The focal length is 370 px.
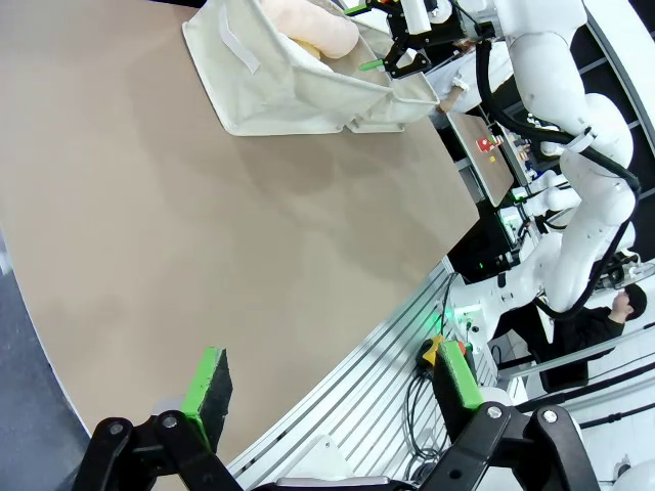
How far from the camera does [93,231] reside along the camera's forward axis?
0.29m

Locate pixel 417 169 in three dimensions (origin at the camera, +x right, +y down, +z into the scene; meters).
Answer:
(0.223, -0.203, 0.875)

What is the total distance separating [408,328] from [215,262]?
61.3 cm

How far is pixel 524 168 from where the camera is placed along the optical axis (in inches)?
147.03

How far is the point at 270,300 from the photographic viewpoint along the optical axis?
413mm

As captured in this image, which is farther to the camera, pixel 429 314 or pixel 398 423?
pixel 429 314

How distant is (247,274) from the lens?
15.83 inches

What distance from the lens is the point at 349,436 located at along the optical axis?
607 mm

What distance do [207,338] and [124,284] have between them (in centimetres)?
9.4

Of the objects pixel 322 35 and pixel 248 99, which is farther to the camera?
pixel 322 35

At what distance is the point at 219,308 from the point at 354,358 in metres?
0.40

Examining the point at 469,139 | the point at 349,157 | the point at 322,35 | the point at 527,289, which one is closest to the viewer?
the point at 322,35

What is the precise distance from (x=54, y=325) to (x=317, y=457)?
45.5 centimetres

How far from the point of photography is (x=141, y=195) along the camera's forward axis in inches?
13.30

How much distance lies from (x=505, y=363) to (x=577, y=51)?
136.15 inches

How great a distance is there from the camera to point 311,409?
0.57 meters

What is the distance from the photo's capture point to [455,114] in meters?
1.97

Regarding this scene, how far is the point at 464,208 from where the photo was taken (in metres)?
1.06

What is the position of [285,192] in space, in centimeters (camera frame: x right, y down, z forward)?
(-5.5, -8.0, 49.6)

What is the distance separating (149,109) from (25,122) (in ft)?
0.50

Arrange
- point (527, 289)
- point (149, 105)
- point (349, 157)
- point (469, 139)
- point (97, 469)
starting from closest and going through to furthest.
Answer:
point (97, 469), point (149, 105), point (349, 157), point (527, 289), point (469, 139)

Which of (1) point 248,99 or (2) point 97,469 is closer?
(2) point 97,469

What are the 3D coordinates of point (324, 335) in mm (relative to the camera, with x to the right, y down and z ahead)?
(-1, 103, 453)
